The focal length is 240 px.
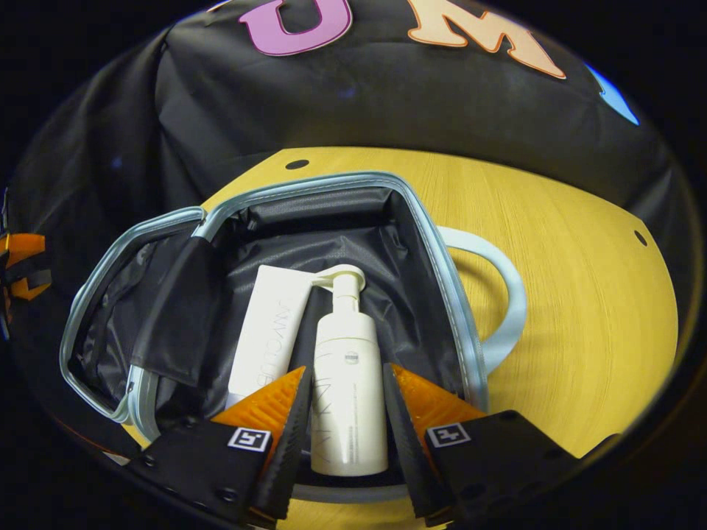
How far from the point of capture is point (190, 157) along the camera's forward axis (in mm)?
610

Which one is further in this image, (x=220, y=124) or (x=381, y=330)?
(x=220, y=124)

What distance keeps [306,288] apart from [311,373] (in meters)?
0.104

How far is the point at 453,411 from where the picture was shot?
7.6cm

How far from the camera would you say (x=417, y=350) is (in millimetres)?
174

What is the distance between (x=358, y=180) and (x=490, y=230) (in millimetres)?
195

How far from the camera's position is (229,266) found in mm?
248

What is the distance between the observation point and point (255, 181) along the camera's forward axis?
47.4 centimetres

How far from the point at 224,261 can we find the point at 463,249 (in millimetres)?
257

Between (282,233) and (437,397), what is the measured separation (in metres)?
0.266

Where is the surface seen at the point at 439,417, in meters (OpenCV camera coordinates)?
(0.036, 0.071, 0.073)

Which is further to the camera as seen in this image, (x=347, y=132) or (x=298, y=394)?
(x=347, y=132)

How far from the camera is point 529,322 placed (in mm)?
187

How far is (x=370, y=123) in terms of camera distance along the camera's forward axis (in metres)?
0.457

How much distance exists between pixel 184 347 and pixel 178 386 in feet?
0.136

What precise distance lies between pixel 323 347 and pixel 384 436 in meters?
0.073

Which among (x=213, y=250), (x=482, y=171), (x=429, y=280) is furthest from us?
(x=482, y=171)

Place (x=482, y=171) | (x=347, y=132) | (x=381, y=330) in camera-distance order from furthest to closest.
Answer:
(x=347, y=132) → (x=482, y=171) → (x=381, y=330)

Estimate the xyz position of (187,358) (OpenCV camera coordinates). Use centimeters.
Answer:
(-14.2, 9.0, 14.9)

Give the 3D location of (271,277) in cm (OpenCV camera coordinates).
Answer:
(-8.1, 1.3, 22.3)

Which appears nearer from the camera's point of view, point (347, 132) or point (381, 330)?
point (381, 330)

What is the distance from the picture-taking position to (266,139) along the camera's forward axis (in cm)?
55.2

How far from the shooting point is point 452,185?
376mm
